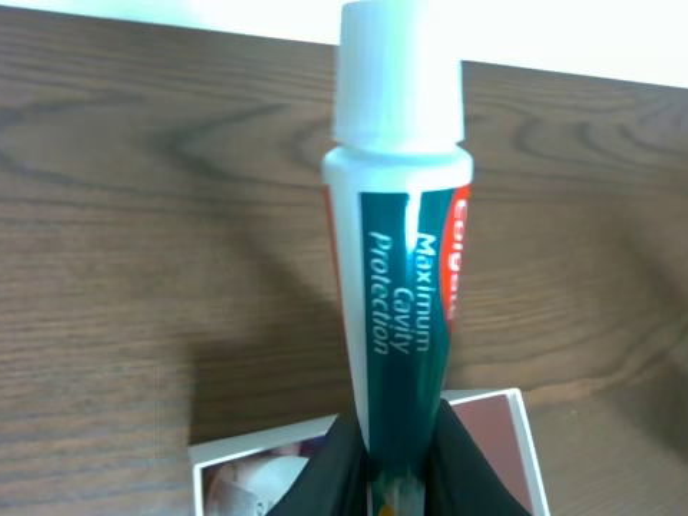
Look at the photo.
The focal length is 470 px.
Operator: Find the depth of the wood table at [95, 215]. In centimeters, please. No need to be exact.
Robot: 32 cm
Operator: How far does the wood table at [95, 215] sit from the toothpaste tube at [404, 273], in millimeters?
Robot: 312 mm
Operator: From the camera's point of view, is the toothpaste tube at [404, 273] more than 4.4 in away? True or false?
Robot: False
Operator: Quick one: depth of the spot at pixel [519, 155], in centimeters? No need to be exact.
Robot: 46 cm
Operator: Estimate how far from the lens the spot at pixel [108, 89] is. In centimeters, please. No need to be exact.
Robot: 35 cm
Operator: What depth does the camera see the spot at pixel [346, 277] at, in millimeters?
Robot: 65 mm
